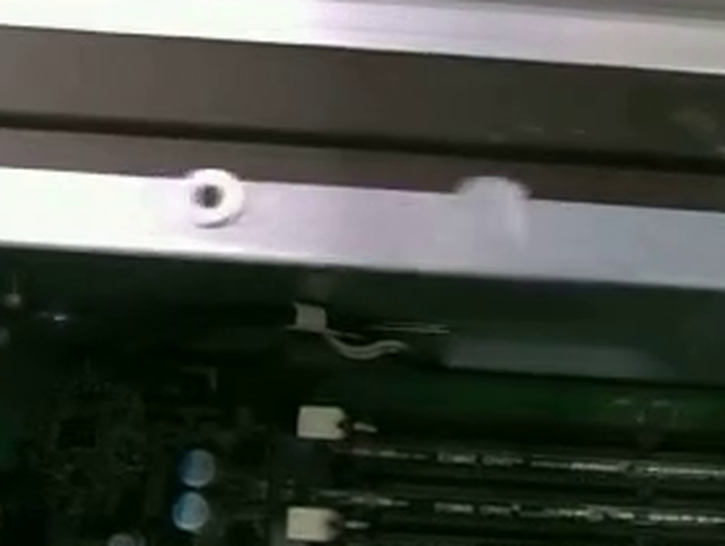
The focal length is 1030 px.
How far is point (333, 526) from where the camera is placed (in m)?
0.22

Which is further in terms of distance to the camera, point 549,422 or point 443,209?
point 549,422

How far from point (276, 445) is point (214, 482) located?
15 millimetres

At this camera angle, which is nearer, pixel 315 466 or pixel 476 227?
pixel 476 227

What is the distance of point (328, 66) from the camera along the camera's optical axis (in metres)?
0.09

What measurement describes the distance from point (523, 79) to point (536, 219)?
0.039ft

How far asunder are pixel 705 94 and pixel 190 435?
0.17 metres

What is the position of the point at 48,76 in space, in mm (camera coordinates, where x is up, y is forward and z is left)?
(16, 90, 26)

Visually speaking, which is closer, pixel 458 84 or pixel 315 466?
pixel 458 84

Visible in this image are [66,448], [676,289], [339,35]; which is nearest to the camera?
[676,289]

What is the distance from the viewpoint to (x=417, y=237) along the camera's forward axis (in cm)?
8.6

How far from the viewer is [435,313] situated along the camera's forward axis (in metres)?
0.19

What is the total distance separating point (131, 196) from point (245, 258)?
11 mm

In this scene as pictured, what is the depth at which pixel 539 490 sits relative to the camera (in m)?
0.23

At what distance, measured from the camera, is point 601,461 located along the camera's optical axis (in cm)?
22.4

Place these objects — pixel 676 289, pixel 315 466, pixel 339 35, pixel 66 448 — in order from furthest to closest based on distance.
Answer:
1. pixel 339 35
2. pixel 66 448
3. pixel 315 466
4. pixel 676 289

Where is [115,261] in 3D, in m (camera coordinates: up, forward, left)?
(0.001, 0.092, 0.021)

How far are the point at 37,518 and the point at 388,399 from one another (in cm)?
7.9

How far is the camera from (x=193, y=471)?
8.88 inches

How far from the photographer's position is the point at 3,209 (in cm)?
8.9

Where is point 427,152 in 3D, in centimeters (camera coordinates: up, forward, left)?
(1.0, 8.7, -0.6)

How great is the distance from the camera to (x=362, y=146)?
87 millimetres
